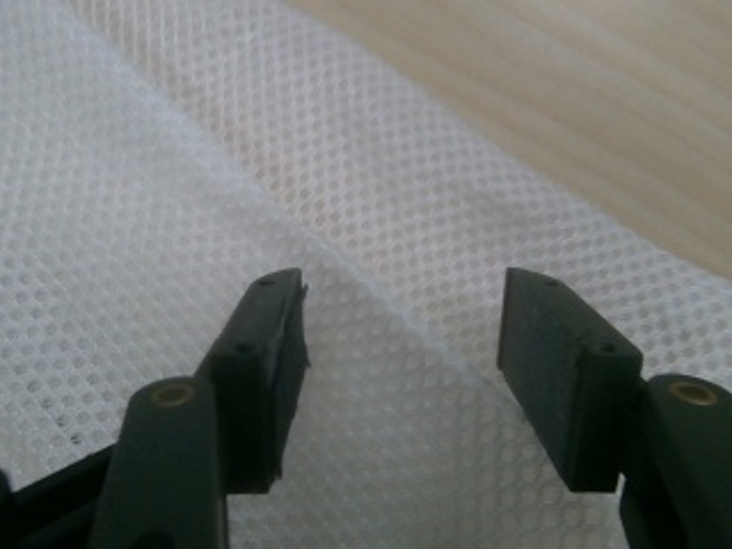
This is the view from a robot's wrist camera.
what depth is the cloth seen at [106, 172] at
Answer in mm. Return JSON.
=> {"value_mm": 145}
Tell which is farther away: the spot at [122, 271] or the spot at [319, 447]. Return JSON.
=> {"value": "spot at [122, 271]"}
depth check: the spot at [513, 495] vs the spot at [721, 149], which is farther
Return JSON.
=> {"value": "spot at [721, 149]"}
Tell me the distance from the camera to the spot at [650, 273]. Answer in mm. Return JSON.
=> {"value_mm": 142}
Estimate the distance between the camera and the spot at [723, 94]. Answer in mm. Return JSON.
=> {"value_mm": 152}
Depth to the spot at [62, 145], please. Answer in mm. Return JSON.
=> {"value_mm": 148}
